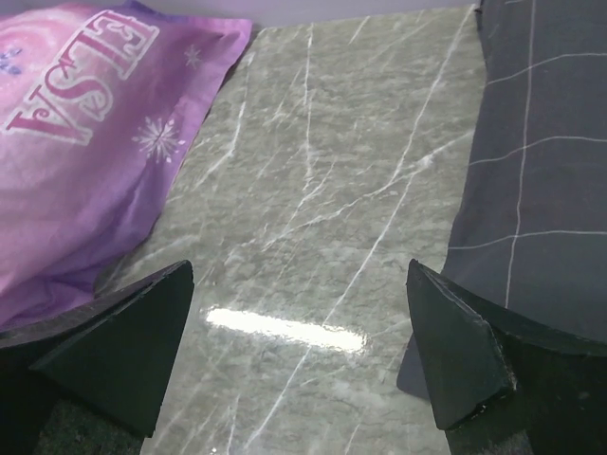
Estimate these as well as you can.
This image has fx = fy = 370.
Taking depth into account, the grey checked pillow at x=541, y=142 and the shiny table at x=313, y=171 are 24.4 cm apart.
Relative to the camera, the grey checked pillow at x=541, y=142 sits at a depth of 32.5 cm.
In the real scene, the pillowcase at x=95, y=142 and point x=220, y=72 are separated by 22.8 cm, point to point.
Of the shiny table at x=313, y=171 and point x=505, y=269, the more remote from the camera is the shiny table at x=313, y=171.
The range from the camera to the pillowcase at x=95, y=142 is 46.2 cm.
